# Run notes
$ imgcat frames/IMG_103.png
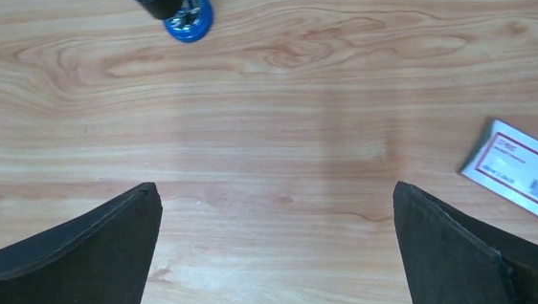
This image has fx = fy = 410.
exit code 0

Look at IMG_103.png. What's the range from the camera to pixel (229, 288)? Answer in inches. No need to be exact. 12 inches
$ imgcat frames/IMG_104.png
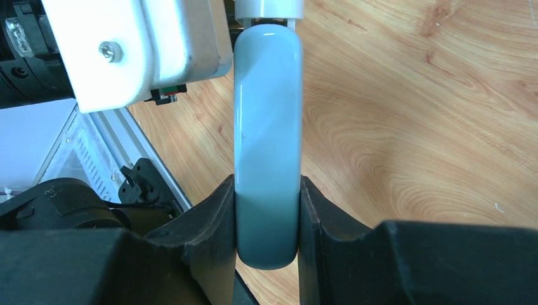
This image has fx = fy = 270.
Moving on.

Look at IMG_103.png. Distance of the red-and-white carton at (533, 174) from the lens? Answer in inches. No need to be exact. 9 inches
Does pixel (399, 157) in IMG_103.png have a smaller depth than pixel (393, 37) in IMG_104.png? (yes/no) no
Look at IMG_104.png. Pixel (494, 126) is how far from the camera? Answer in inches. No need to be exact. 7 inches
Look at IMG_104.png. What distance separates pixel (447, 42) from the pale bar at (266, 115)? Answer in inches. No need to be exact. 7 inches
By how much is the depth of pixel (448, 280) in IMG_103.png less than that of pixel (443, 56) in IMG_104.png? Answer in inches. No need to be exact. 4 inches
